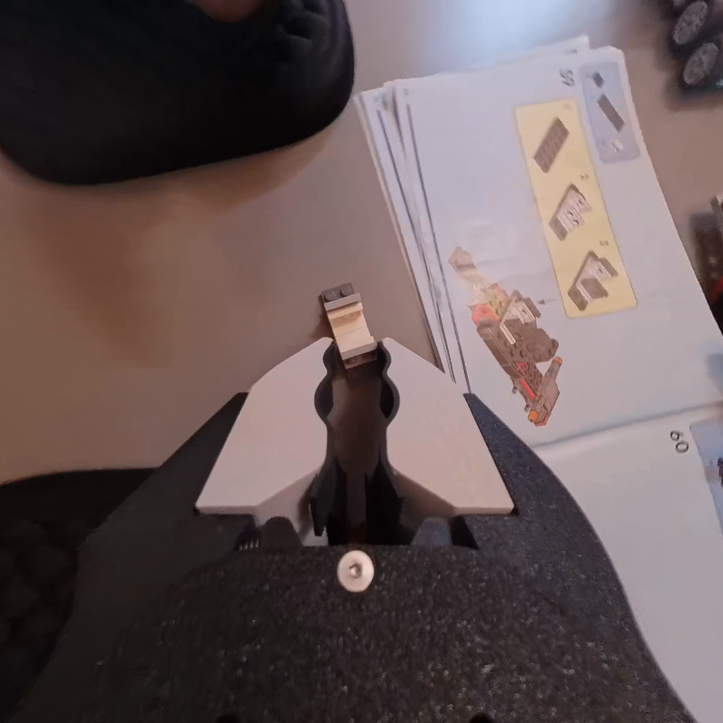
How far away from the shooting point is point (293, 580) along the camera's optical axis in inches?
1.92

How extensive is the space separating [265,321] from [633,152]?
0.208m

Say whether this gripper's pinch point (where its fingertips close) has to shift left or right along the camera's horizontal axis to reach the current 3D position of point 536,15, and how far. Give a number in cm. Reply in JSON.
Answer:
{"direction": "right", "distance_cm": 9.8}

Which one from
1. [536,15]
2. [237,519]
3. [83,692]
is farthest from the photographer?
[536,15]

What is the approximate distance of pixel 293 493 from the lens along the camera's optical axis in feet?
0.219

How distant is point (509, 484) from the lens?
0.226 ft

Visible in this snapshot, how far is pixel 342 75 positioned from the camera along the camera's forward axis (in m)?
0.150

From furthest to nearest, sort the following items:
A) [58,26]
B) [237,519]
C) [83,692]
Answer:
[58,26] > [237,519] > [83,692]

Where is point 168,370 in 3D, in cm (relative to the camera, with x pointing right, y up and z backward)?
(-9.1, -0.4, -14.4)

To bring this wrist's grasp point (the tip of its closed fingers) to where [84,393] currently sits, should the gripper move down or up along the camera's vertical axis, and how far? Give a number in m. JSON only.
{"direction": "down", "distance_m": 0.023}

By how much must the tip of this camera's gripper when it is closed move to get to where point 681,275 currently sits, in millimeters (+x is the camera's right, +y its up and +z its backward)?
(159, 34, -5)

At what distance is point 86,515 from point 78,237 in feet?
0.426

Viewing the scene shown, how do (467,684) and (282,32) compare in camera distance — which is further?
(282,32)

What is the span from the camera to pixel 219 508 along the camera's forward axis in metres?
0.063

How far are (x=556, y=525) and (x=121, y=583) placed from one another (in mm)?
81

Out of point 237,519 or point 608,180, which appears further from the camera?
point 608,180

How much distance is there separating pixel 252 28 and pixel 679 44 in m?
0.220

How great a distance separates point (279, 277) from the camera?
0.149 meters

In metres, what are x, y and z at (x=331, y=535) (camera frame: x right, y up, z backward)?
(-0.013, -0.075, -0.131)

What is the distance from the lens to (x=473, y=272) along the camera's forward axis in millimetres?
150

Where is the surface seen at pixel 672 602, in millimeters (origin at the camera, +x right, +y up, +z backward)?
(138, -107, -134)

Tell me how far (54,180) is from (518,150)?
0.768 ft

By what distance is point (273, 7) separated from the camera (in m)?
0.142

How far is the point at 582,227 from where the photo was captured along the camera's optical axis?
153mm

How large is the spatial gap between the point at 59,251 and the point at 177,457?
0.494ft

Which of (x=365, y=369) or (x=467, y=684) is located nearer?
(x=467, y=684)

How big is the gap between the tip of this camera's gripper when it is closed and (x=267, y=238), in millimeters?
70
